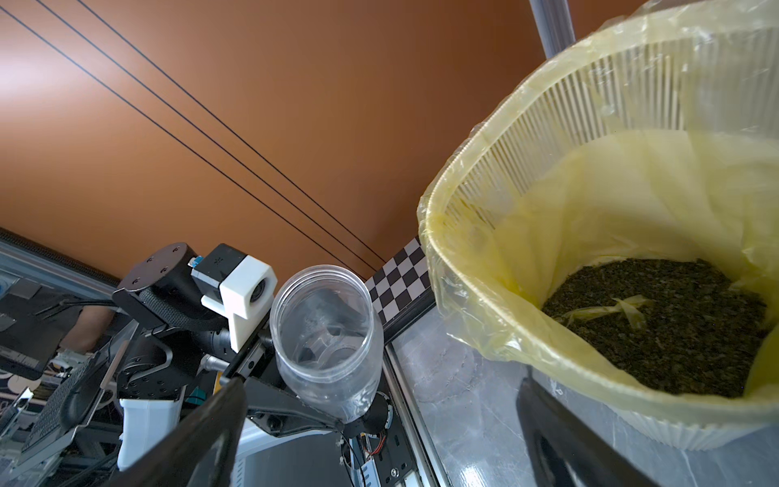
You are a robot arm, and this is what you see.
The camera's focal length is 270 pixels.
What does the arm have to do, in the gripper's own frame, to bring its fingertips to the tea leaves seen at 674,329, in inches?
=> right 12.9; down 5.3; forward 6.7
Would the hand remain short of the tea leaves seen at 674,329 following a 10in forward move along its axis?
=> No
